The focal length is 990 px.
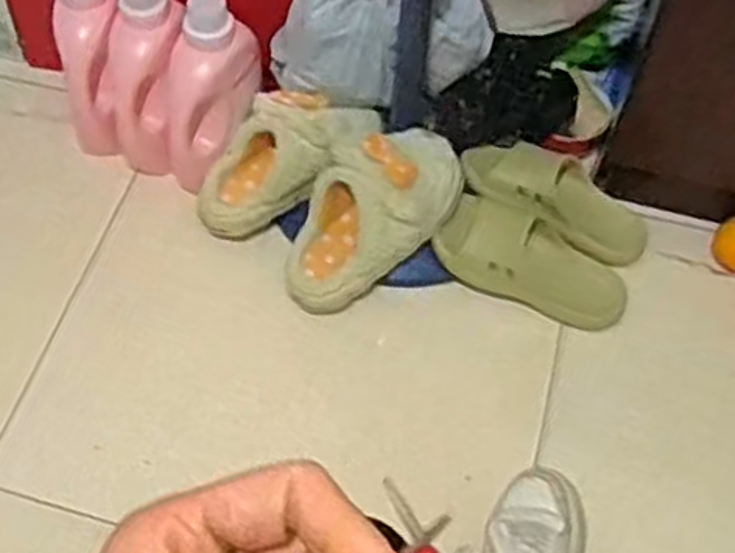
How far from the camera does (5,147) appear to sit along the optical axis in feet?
4.58

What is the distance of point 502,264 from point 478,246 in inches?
1.33

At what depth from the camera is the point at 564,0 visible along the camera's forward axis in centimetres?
122.1

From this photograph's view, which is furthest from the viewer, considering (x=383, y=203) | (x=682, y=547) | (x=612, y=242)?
(x=612, y=242)

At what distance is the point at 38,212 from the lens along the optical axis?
1.33 m

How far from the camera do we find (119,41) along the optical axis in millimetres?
1214

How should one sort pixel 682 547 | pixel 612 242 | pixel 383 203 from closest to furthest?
pixel 682 547 → pixel 383 203 → pixel 612 242

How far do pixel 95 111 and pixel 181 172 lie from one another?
13.6 centimetres

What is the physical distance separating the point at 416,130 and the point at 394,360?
0.28m

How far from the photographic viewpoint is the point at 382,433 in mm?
1165

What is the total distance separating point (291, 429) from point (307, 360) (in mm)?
110

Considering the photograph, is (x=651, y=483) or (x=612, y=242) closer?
(x=651, y=483)

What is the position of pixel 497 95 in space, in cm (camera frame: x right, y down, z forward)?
(15.9, -22.3, 125.0)

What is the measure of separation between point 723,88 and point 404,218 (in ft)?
1.21

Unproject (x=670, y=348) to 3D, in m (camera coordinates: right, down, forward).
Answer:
(0.357, 0.085, 1.211)

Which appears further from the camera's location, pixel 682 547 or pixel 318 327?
pixel 318 327

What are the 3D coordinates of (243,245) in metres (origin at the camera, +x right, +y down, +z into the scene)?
(-0.166, -0.042, 1.318)

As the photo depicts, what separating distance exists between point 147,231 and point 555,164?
0.53 meters

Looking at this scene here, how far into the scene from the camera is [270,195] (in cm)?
122.4

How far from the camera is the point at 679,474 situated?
1121 mm

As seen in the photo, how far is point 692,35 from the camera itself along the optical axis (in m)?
1.05

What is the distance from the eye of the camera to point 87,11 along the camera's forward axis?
1.20m

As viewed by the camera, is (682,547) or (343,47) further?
(343,47)
